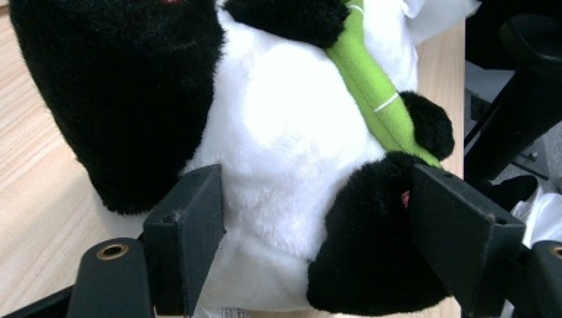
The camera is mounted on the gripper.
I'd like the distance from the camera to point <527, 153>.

131.5 centimetres

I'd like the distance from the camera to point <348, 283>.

9.1 centimetres

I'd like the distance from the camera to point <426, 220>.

8.0 centimetres

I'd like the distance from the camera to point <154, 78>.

8.3 centimetres

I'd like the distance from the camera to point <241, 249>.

9.8 centimetres

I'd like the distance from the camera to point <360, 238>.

8.9 centimetres

